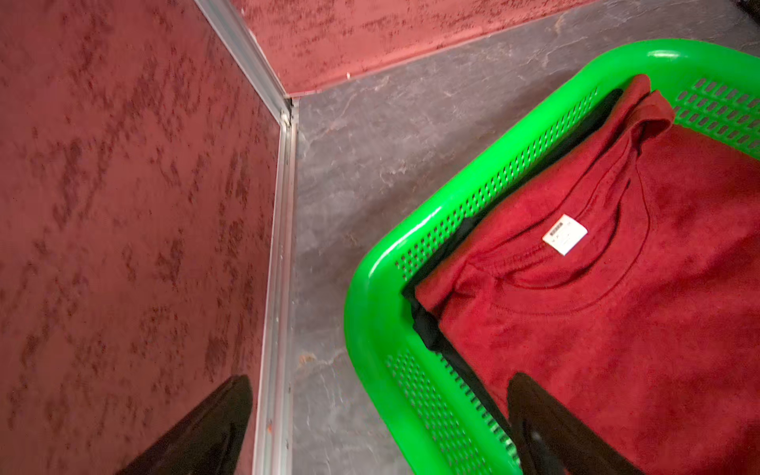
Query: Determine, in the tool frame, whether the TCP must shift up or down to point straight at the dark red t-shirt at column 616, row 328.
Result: Down
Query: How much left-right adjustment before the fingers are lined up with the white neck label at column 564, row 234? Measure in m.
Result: Right: 0.154 metres
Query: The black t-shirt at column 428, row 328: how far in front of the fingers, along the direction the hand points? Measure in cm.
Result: 11.3 centimetres
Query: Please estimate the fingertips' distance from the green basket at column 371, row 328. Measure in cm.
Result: 10.8 centimetres
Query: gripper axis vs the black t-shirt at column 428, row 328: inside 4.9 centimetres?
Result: Nope
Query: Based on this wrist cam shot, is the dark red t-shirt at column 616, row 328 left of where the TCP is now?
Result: Nope
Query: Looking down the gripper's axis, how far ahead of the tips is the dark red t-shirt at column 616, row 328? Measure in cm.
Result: 8.5 centimetres
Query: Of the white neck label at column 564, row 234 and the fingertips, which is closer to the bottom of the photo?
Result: The fingertips
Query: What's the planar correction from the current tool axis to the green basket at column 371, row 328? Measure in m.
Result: Left: 0.005 metres / down: 0.062 metres
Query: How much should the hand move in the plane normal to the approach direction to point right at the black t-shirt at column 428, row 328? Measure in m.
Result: Right: 0.045 metres / down: 0.086 metres
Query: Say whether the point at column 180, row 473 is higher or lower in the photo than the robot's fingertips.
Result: Lower
